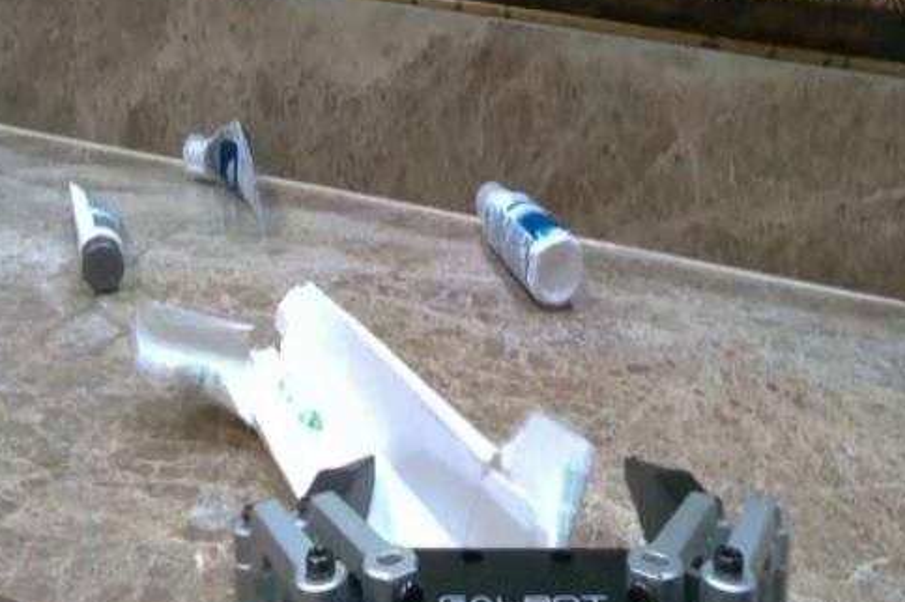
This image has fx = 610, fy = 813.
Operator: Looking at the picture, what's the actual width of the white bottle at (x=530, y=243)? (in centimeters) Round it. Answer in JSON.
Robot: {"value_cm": 4}
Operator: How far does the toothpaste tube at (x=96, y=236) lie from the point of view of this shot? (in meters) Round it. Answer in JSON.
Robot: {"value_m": 0.35}
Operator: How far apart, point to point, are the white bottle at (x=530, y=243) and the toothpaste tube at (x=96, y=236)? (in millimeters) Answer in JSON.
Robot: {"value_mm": 253}
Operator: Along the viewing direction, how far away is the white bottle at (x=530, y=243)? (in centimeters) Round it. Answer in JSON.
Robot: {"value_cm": 38}
